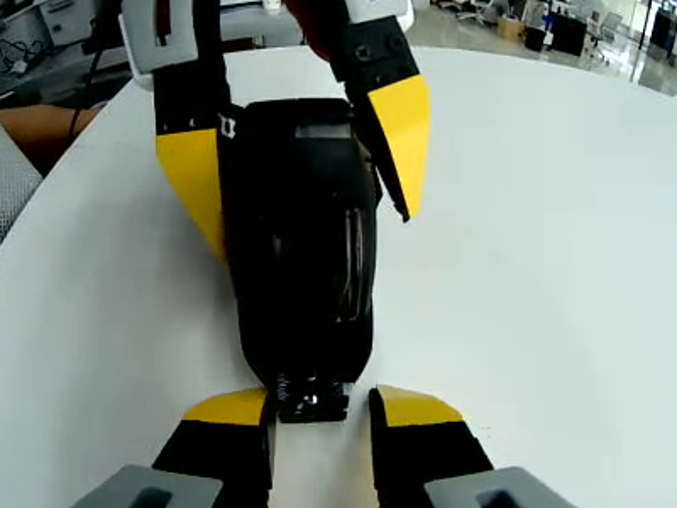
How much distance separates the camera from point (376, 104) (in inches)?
4.27

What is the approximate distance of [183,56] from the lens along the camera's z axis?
93 millimetres

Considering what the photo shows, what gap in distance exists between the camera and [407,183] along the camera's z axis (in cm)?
12.4

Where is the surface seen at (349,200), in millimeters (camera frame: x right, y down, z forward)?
(3, -14, 96)

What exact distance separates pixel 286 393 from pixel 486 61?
1.621 ft

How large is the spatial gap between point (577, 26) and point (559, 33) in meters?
0.349

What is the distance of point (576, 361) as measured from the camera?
0.135 m

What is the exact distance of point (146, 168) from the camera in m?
0.228

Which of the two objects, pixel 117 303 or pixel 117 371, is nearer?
pixel 117 371

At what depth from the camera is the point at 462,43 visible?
3.178 m

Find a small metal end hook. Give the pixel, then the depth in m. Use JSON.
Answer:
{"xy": [312, 403], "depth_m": 0.114}

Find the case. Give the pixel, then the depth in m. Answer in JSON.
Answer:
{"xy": [302, 263], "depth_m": 0.099}

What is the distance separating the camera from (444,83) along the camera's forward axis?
34.3cm

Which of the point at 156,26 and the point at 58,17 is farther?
the point at 58,17

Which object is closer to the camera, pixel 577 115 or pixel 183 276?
pixel 183 276

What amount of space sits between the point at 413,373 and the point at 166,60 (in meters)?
0.145

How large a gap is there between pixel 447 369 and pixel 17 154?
348 millimetres

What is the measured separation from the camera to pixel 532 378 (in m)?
0.132

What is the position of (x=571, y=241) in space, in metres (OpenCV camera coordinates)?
(0.143, -0.004, 0.187)
